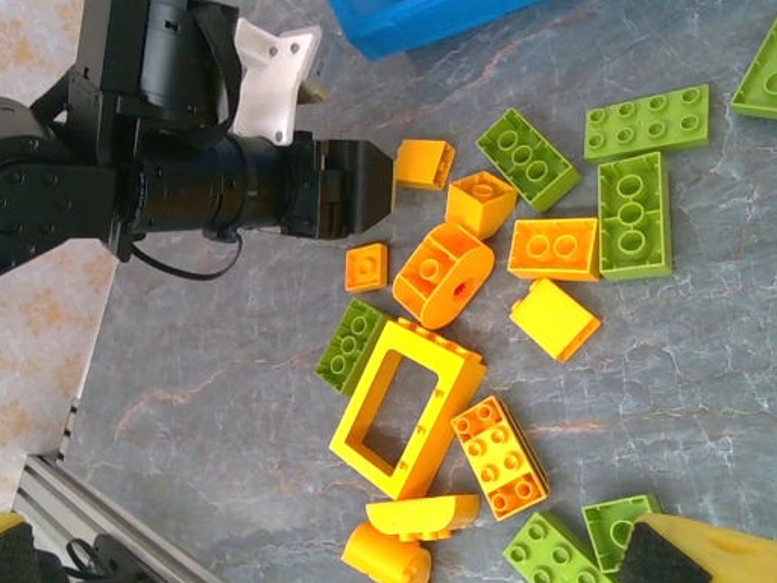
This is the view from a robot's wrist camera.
Treated as a south-up map, would the lime green brick at pixel (670,120) lie to the north of the orange brick at pixel (366,269)?
=> No.
If the left side of the image is trimmed away right up to the gripper, is the lime green brick at pixel (670,120) removed?
=> No.
Of two statements, 'the lime green brick at pixel (670,120) is left of the centre' and 'the lime green brick at pixel (670,120) is right of the centre', which is false, the second or the first?
=> The first.
